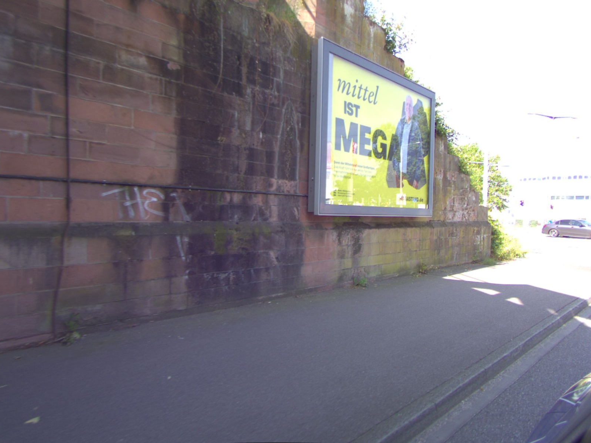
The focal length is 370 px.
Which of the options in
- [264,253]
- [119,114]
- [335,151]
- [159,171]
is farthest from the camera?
[335,151]

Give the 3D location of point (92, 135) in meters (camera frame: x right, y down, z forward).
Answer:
(-2.24, -0.92, 3.94)

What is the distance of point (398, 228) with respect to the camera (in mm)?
8156

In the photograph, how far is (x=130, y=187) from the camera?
4223 mm

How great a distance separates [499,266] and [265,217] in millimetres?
7551

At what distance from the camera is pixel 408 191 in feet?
26.5

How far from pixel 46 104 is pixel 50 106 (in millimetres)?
38

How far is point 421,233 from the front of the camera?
349 inches

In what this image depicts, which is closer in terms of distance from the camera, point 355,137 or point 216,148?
point 216,148

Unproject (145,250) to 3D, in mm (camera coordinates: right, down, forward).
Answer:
(-1778, 331, 4269)

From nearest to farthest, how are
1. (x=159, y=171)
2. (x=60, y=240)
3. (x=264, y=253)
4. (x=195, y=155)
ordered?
(x=60, y=240) < (x=159, y=171) < (x=195, y=155) < (x=264, y=253)

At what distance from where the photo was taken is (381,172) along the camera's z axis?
7.31m

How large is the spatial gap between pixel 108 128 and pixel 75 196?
0.82m

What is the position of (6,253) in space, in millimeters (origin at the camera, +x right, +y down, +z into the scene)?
(-2771, 293, 3381)

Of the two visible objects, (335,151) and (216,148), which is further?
(335,151)

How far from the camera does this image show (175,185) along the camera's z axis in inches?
181

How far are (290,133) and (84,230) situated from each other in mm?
3385

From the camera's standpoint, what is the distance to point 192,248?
185 inches

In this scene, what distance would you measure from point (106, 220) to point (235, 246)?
68.5 inches

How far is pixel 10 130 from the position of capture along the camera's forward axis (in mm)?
3416

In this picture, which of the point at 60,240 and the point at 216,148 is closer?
the point at 60,240

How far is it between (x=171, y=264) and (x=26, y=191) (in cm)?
172

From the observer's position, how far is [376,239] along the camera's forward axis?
7.61 m
